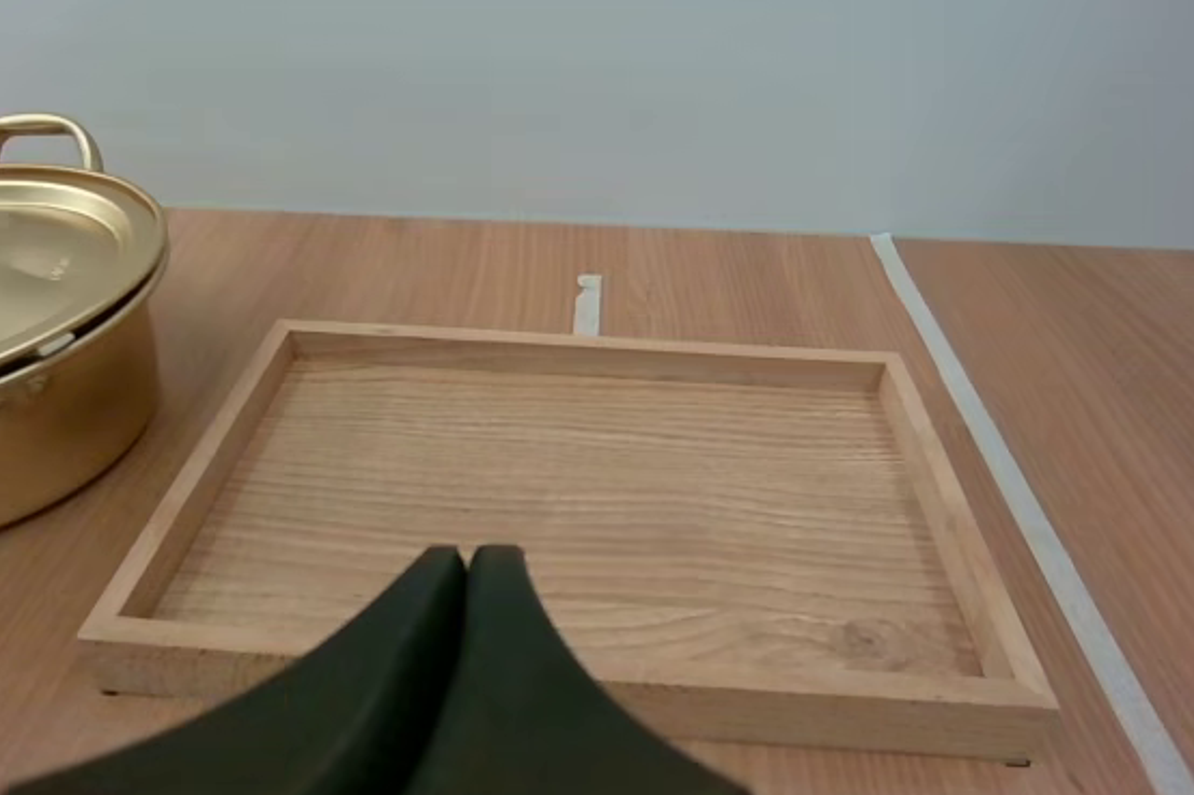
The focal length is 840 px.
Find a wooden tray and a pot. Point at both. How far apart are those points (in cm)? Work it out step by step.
Wooden tray: pixel (740, 520), depth ≈ 28.4 cm
Pot: pixel (16, 274), depth ≈ 28.6 cm
Gap in the image plane ≈ 26.3 cm
Depth gap = 28.6 - 28.4 = 0.2 cm
Total distance = √(gap in the image plane² + depth gap²) = √(26.3² + 0.2²) = 26.3 cm
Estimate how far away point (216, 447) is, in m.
0.287
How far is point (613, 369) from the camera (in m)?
0.345
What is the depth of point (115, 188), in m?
0.339
